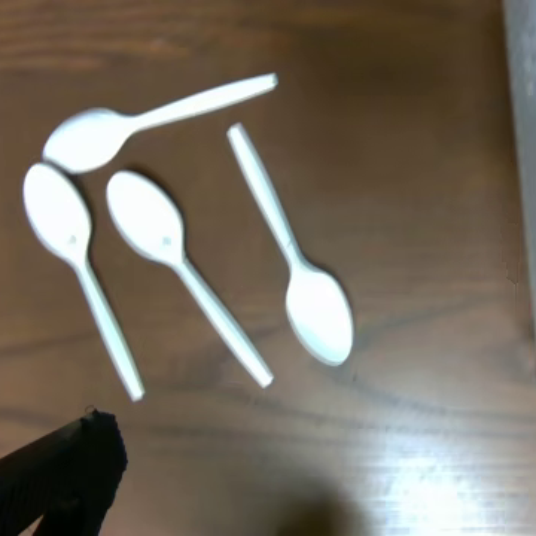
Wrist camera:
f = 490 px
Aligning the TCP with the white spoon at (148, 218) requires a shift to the left.
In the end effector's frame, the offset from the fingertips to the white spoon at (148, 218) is 0.127 m left, 0.038 m down and 0.230 m forward.
